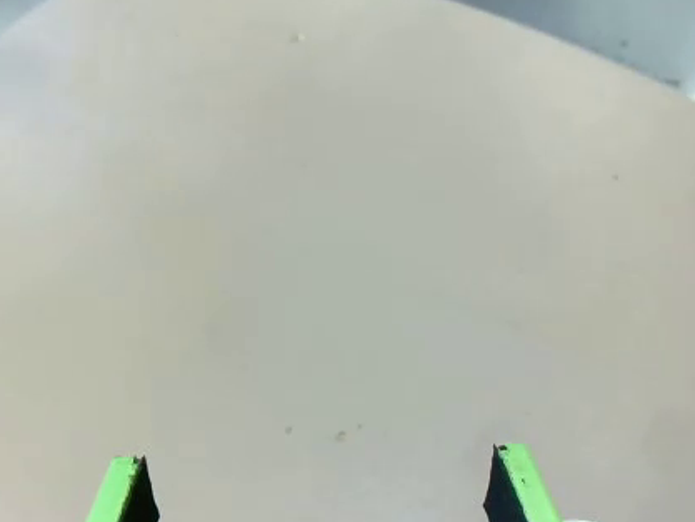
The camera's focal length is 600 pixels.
### what is distance of point x=347, y=150 to the camera
Answer in a sentence.
Point x=347, y=150 appears at a camera distance of 39.7 cm.

### Between point x=210, y=437 and point x=240, y=264, which is at greater depth? Answer in a sentence.
For point x=210, y=437 versus point x=240, y=264, the deeper object is point x=240, y=264.

### Taking depth into account, what's the distance between point x=524, y=29 and point x=240, y=264? Answer in a sentence.
Going straight from point x=524, y=29 to point x=240, y=264 covers 28.3 cm.

